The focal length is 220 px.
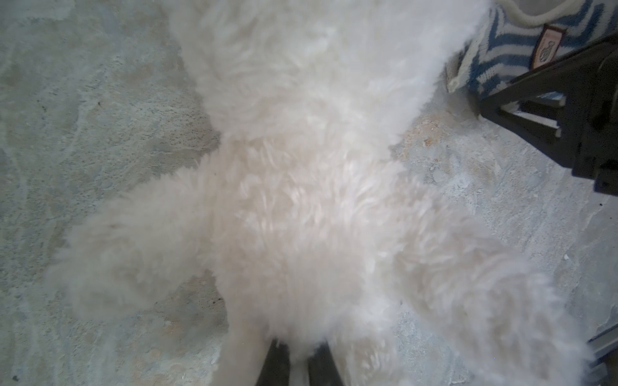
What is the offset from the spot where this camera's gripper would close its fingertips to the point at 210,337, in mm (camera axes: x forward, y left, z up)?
(81, 70, -49)

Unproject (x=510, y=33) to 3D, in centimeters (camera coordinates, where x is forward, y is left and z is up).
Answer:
(20.2, -19.9, 15.1)

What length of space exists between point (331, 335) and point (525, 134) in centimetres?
21.6

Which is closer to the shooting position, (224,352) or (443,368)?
(224,352)

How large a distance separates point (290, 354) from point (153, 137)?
169mm

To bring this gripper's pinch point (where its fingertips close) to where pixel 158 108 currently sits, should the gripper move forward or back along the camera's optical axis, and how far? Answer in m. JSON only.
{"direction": "forward", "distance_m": 0.069}

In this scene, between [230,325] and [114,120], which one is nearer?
[230,325]

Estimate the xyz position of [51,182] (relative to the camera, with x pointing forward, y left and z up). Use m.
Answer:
(0.152, 0.175, 0.016)

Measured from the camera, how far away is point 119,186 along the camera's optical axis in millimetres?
160

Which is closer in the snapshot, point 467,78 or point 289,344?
point 289,344

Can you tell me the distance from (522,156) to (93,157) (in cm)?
39.6

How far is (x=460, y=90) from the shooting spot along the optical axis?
21.2 centimetres

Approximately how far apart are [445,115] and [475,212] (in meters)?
0.097

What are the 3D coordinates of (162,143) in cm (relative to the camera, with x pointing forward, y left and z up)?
(16.4, 10.4, 4.4)

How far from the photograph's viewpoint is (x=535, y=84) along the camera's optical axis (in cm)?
14.9

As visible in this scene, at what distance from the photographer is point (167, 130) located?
16.5 centimetres

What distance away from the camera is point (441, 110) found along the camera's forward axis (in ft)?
0.686

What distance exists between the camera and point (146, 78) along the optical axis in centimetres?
16.1

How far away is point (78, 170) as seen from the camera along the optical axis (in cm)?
15.5

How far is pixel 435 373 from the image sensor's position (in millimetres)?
217

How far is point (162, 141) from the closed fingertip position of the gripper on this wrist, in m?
0.158

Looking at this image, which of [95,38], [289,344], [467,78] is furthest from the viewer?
[467,78]

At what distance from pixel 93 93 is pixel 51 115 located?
0.101 ft

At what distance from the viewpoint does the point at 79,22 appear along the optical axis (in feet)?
0.500

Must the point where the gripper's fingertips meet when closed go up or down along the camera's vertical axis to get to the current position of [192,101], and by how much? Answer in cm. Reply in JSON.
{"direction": "up", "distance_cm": 12.7}

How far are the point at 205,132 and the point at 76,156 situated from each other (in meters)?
0.090

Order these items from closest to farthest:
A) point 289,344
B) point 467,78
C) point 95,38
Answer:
point 289,344 < point 95,38 < point 467,78
